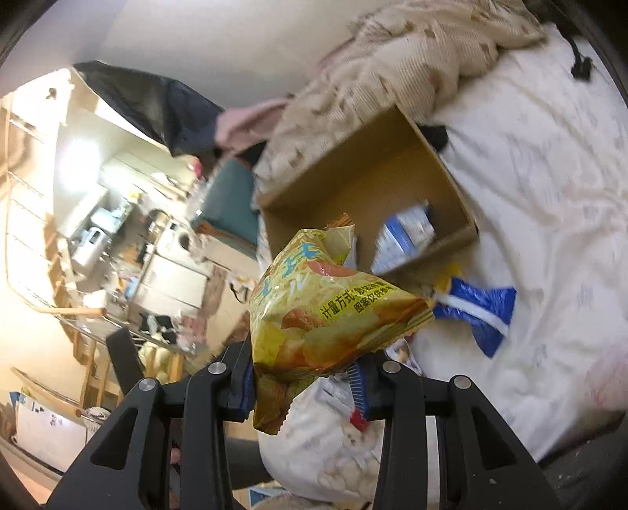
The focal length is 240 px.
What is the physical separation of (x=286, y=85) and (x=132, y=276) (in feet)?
8.260

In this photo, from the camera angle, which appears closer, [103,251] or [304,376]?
[304,376]

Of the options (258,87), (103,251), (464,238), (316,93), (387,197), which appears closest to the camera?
(464,238)

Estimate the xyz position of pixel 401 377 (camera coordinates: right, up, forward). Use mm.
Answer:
(33, -40, 71)

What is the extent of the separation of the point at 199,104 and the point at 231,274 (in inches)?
42.54

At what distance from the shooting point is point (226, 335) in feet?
6.059

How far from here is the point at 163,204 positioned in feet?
9.408

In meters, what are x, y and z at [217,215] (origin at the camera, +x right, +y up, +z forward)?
(-0.271, 0.144, 0.714)

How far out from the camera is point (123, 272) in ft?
7.735

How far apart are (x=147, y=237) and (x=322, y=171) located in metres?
3.174

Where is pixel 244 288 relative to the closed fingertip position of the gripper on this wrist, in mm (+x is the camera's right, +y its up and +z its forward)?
(-411, -150, 1496)

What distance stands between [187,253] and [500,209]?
310.1cm

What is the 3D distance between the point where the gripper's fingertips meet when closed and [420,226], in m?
0.181

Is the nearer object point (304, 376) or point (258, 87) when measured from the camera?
point (304, 376)

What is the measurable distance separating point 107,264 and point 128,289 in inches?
23.69

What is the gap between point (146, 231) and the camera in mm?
2756

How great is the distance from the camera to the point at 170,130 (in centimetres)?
92.9

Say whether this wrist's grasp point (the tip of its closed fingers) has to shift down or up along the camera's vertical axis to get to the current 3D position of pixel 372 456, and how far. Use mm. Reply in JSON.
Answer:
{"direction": "down", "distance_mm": 201}

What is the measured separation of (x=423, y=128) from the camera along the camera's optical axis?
0.370 m

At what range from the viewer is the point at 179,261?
269.8cm

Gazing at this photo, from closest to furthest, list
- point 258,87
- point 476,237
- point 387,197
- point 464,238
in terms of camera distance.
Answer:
point 464,238 < point 476,237 < point 387,197 < point 258,87

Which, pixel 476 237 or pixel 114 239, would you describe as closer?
pixel 476 237

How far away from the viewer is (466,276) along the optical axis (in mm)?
243

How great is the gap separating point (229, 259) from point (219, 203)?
44.4 cm

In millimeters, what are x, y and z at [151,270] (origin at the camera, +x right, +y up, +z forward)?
(-1768, -104, 2397)

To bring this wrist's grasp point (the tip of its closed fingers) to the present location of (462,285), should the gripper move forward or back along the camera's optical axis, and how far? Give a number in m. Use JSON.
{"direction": "forward", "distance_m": 0.079}

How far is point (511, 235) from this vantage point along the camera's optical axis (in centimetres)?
20.1
